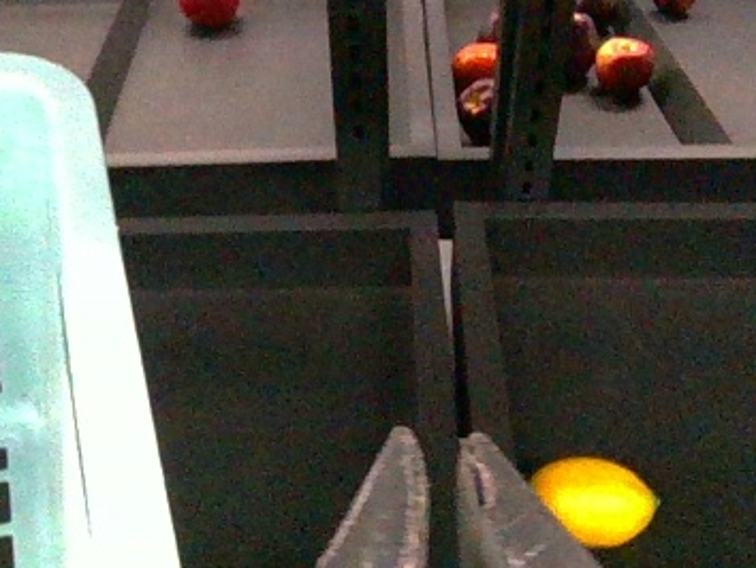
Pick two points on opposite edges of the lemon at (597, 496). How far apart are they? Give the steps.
Actual size ≈ 6.8 cm
Edges: (560, 459), (637, 536)
Size in the image = √((637 - 560)² + (536 - 459)²) = 109 px
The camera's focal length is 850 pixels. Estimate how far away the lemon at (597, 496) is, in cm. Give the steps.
Distance from the camera = focal length × actual size / size in the image = 850 × 6.8 / 109 = 53.0 cm
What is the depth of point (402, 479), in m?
0.088
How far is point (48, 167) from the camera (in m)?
0.314
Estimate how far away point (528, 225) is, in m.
0.774
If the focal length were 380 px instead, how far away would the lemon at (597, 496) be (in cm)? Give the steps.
Distance from the camera = focal length × actual size / size in the image = 380 × 6.8 / 109 = 23.7 cm
